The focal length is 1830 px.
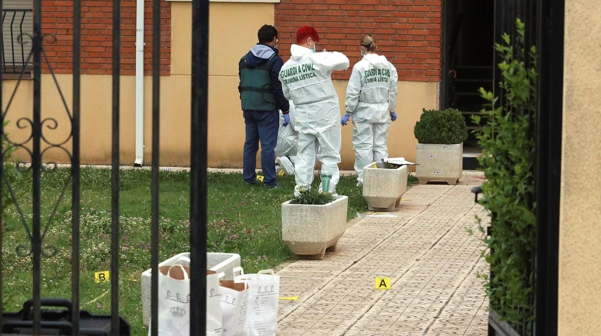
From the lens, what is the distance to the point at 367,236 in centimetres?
1809

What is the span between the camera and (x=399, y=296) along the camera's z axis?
42.1 ft

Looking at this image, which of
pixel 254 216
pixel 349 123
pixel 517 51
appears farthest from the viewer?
pixel 349 123

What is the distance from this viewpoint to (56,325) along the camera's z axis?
7078 millimetres

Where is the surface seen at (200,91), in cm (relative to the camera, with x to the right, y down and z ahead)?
(-37, -28, 672)

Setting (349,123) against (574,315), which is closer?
(574,315)

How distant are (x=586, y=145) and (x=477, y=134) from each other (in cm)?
122

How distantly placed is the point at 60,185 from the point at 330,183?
15.1 feet

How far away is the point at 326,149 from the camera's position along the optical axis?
21031 millimetres

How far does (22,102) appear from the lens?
99.6 ft

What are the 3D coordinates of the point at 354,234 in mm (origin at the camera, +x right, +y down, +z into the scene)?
(537, 667, 18344)

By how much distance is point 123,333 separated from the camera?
7.52 meters

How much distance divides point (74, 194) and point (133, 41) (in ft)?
77.1

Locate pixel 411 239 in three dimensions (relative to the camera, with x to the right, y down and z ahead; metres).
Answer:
(1.08, 0.69, 17.87)

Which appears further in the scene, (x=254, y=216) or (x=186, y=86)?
(x=186, y=86)

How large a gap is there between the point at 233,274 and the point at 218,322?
1.52 meters

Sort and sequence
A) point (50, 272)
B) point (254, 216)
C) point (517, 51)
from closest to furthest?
point (517, 51) < point (50, 272) < point (254, 216)

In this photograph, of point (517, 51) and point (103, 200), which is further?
point (103, 200)

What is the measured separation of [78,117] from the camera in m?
6.82

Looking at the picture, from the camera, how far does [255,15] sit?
97.7 feet

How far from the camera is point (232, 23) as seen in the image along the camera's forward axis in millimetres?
29937

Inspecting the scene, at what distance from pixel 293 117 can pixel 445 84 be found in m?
4.69

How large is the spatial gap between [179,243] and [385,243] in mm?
2070
